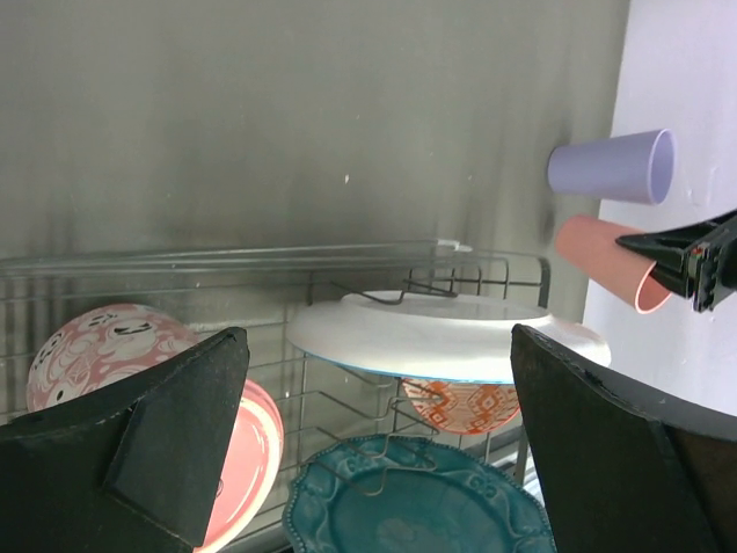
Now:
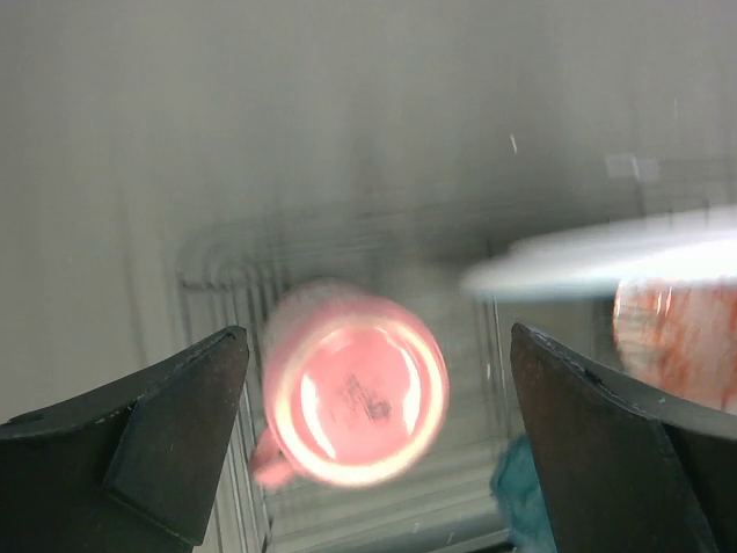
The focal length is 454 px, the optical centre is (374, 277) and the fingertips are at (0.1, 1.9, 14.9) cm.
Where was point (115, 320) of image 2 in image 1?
out of view
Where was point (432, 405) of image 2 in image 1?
[265, 479]
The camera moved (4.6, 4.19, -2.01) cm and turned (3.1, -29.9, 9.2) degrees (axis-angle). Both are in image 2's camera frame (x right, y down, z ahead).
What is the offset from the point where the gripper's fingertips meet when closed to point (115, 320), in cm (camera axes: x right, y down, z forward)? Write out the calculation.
In image 1: out of view, so can't triangulate
Depth by eye ≈ 30.6 cm
Right of the camera ≈ -17.7 cm
Down from the camera ≈ 2.9 cm
From the fingertips = (right, down, depth) - fingertips = (-17.7, 2.9, 30.6) - (0.1, 1.9, 14.9) = (-17.8, 1.0, 15.7) cm
If I closed now, would that point be between the fingertips? no
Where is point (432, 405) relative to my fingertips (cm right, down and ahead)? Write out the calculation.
In image 1: (265, 479)
Lens distortion: small
Corrected for the turn = (265, 479) rotated by (-3.1, 29.9, -9.2) degrees = (546, 513)
Shift in x = 546 - 432 = 114 px
Pixels from centre = 546 - 374 = 172 px
Depth = (focal length × move right - pixels from centre × move ahead) / shift = (454 × 4.6 - 172 × (-2.01)) / 114 = (2088.4 - (-345.72)) / 114 = 2434.12 / 114 = 21.4 cm
Right of the camera = (x - centre x) × depth / focal length = (432 - 374) × 21.4 / 454 = 2.7 cm
Down from the camera = (y - centre y) × depth / focal length = (405 - 277) × 21.4 / 454 = 6.0 cm
From the fingertips = (right, down, depth) - fingertips = (2.7, 6.0, 21.4) - (0.1, 1.9, 14.9) = (2.6, 4.1, 6.5) cm
If I closed now, would that point be between the fingertips? no
